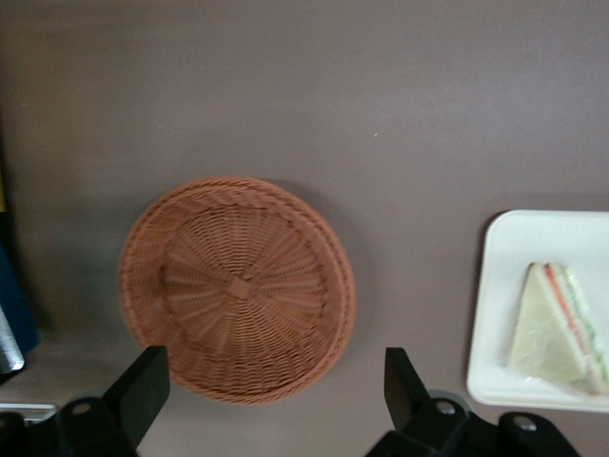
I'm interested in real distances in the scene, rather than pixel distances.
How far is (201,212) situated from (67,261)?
8.68 inches

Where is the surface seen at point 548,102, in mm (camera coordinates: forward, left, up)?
(415, -273, 148)

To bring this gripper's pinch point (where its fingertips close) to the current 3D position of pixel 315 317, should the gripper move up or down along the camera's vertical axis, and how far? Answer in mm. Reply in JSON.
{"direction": "down", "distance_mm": 58}

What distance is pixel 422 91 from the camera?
1.392ft

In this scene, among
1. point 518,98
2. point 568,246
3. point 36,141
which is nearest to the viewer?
point 518,98

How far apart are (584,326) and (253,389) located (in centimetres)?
43.3

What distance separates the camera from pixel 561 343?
0.47 metres

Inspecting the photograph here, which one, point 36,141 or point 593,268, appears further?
point 36,141

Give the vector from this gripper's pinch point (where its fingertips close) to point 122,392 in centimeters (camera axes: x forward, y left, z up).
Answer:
(-5.1, 4.5, 0.4)

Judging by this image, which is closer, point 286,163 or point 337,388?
point 286,163

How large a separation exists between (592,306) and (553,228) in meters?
0.12

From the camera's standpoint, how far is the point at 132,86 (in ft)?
1.49

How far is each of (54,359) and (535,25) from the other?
30.47 inches

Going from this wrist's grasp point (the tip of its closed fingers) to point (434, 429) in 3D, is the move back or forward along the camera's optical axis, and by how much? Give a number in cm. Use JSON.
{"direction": "back", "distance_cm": 7.0}

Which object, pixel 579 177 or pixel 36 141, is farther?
pixel 36 141

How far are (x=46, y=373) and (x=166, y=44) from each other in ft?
1.69

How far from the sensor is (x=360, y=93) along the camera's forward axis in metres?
0.43

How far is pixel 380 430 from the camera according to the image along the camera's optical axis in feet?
1.76

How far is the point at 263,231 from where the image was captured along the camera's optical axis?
0.47 m

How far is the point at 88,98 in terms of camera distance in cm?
46.1

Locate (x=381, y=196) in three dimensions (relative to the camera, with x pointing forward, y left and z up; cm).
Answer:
(45.6, -9.1, 4.6)

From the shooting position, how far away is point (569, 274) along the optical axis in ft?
1.49

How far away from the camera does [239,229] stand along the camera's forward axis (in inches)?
18.47

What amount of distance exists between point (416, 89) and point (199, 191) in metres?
0.28

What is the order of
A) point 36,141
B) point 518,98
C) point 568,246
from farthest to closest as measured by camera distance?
1. point 36,141
2. point 568,246
3. point 518,98

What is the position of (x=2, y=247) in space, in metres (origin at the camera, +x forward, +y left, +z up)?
(0.473, 0.393, -0.017)

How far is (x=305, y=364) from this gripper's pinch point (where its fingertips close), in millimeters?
329
